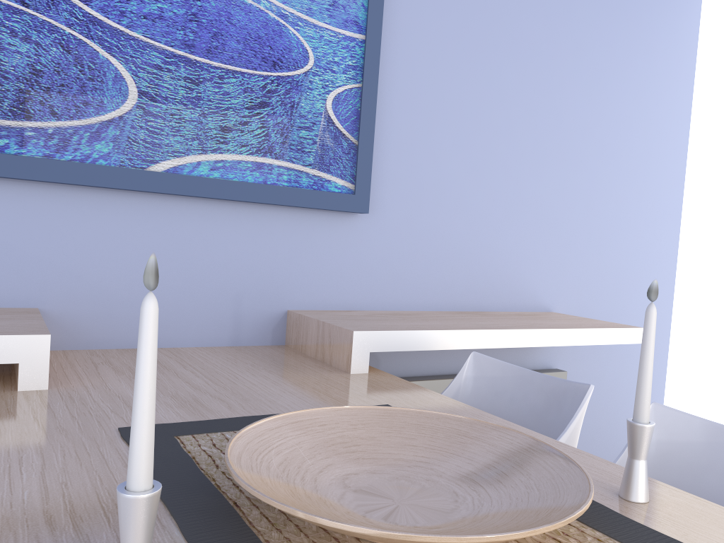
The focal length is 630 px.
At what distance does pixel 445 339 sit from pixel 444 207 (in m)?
0.71

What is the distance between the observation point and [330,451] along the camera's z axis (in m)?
0.99

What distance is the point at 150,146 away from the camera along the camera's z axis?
5.98 feet

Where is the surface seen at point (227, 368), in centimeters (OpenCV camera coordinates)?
(-37, 27, 172)

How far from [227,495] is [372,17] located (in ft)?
5.76

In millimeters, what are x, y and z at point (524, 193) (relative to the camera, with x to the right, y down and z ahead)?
(692, -333, 2675)

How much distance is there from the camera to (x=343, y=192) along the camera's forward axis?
216cm

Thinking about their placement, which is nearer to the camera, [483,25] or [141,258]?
[141,258]

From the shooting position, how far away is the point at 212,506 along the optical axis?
2.77 ft

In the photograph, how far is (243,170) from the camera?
1.97m

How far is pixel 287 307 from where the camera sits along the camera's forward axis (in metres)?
2.16

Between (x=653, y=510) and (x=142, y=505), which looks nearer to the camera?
(x=142, y=505)

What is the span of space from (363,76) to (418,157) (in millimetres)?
388

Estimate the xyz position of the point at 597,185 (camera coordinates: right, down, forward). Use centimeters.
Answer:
(109, -40, 290)

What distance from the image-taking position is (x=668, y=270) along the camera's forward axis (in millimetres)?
3223

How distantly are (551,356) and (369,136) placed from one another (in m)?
1.36

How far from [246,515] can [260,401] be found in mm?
583

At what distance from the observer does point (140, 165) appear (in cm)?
181

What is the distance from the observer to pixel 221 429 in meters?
1.18

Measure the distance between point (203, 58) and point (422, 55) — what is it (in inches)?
34.1

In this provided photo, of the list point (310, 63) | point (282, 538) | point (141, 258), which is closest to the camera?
point (282, 538)

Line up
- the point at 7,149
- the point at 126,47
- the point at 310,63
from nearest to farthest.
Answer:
the point at 7,149, the point at 126,47, the point at 310,63

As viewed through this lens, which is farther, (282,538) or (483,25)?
(483,25)
